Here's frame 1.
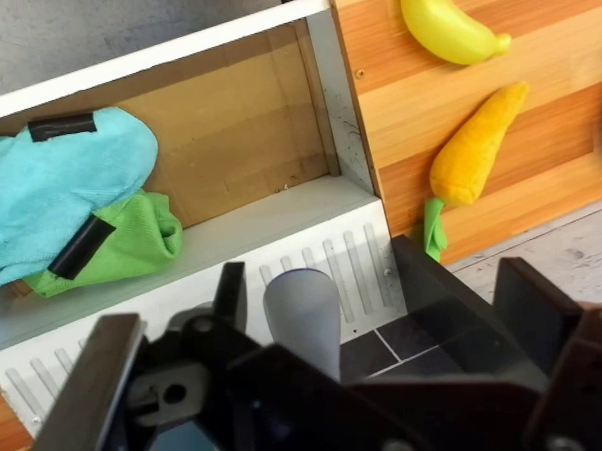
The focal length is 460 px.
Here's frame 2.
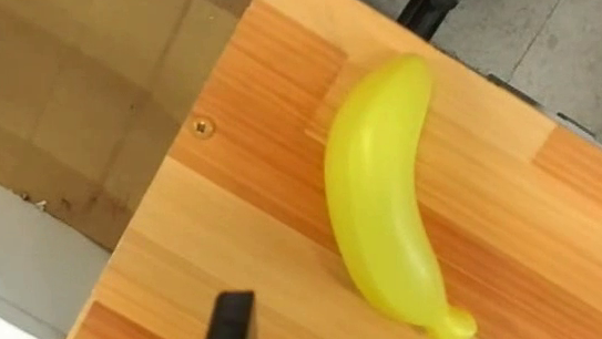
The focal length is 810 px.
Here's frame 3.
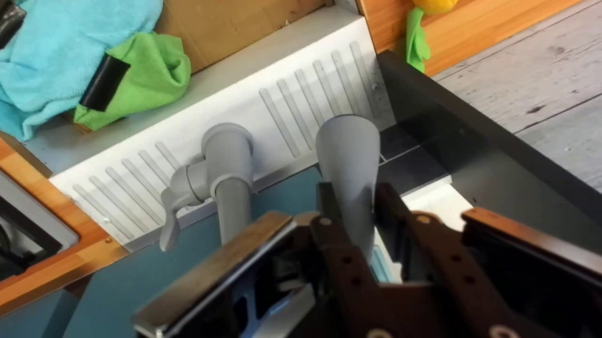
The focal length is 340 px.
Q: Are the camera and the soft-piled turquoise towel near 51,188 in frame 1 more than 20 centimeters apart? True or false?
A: true
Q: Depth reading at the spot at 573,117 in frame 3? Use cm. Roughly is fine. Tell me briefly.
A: 24 centimeters, roughly.
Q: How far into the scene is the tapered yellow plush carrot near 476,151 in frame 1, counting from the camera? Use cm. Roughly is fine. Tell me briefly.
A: 35 centimeters or so.
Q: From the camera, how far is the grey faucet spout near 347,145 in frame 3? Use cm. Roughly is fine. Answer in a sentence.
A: It's 18 centimeters away.
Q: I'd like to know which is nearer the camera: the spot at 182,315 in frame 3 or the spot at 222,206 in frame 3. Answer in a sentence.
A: That would be the spot at 182,315 in frame 3.
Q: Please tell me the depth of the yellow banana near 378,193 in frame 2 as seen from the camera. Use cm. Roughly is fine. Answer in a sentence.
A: Its depth is about 25 centimeters.
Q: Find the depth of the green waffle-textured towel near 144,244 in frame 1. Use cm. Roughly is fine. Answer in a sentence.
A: It's roughly 34 centimeters from the lens.
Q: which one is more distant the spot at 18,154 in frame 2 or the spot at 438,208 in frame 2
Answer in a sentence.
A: That's the spot at 18,154 in frame 2.
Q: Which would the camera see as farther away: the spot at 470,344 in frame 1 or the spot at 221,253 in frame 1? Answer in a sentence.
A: The spot at 221,253 in frame 1 is the farther one.
